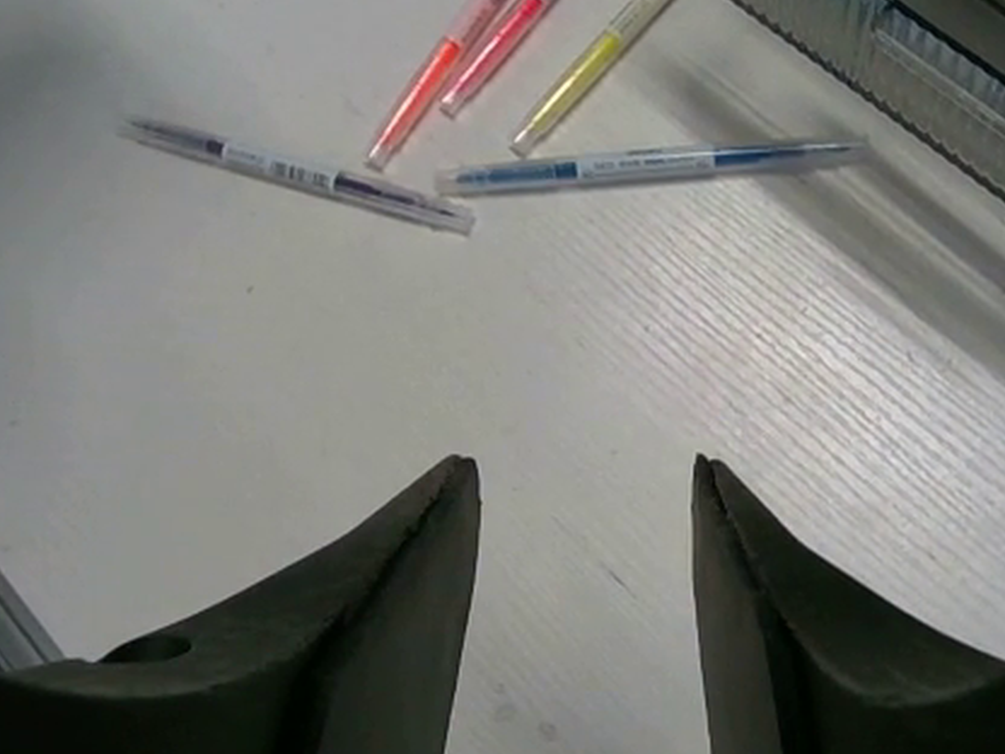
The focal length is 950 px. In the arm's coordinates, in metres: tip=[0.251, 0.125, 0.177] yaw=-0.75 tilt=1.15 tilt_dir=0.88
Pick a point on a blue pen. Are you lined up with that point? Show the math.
Blue pen: at (689, 163)
Spot straight below the gripper: (668, 556)
Offset right in the picture ≈ 0.010 m
Offset up in the picture ≈ 0.133 m
Picture right, in the arm's axes = (cos(yaw), sin(yaw)) = (cos(-0.75), sin(-0.75)) = (0.732, -0.682)
Picture up, in the arm's axes = (-sin(yaw), cos(yaw)) = (0.682, 0.732)
Move = offset right × picture right + offset up × picture up = 0.010 × (0.732, -0.682) + 0.133 × (0.682, 0.732) = (0.098, 0.091) m
New position = tip + move = (0.251, 0.125) + (0.098, 0.091) = (0.349, 0.216) m
Length of the move = √(0.098² + 0.091²) = 0.134 m
Lined up (within 0.02 m)? 0.134 ≥ 0.02, so no
